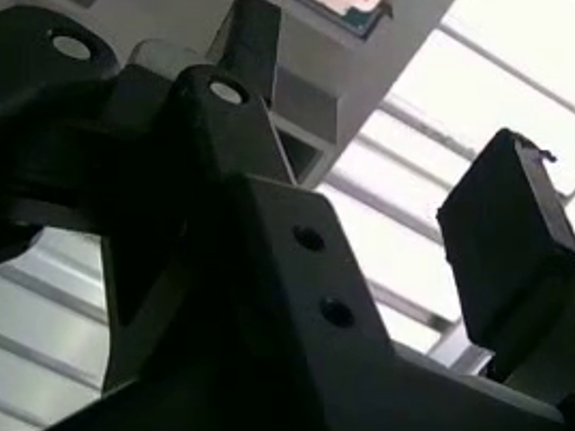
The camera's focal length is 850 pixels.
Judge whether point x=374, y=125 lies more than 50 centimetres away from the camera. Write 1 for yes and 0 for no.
0
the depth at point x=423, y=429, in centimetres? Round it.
7 centimetres.
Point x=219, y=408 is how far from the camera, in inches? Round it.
Somewhere near 3 inches.
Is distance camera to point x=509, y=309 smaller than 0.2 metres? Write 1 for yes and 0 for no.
1
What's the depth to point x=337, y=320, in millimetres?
I'd say 82 millimetres.
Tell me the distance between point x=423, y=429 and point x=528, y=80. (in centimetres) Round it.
Close to 27 centimetres.
